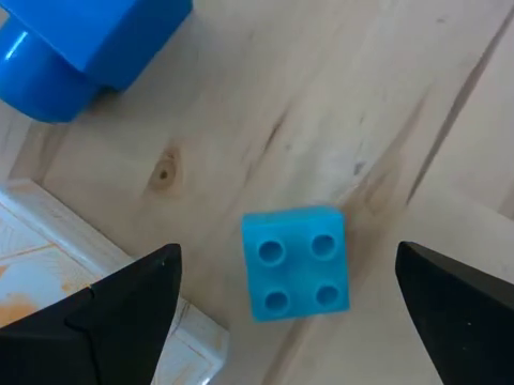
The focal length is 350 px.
(1) From where this photo was taken, how far away is the light-blue block in cm?
Solution: 10.8 cm.
